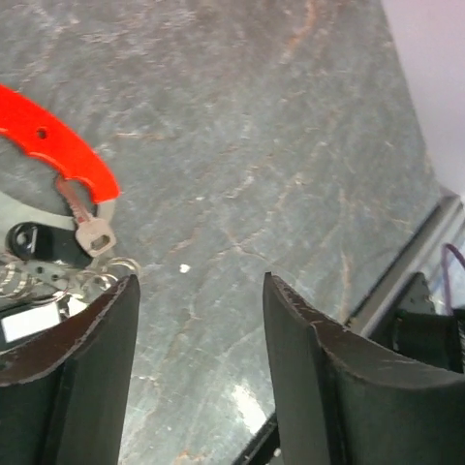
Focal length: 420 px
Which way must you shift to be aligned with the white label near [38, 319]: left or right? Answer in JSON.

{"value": "left"}

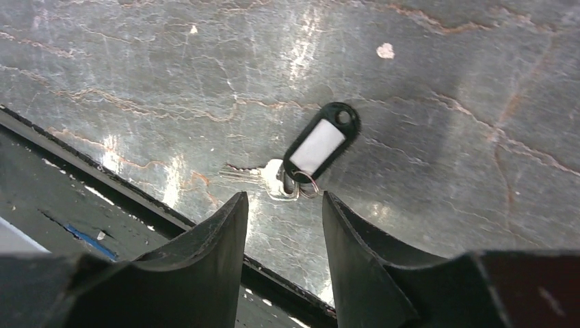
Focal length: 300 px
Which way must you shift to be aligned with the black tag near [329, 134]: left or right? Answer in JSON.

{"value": "right"}

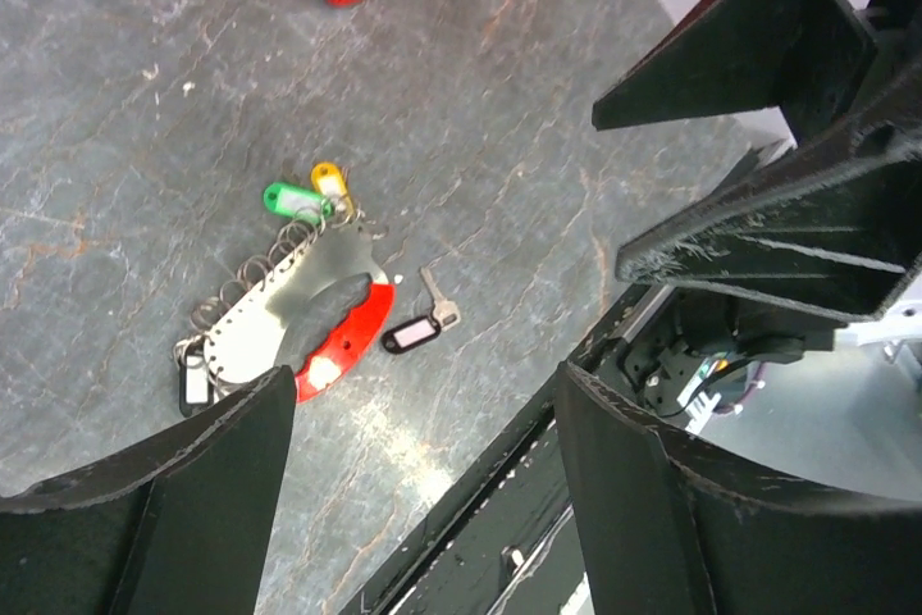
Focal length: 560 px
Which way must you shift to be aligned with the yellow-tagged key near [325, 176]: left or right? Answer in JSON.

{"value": "left"}

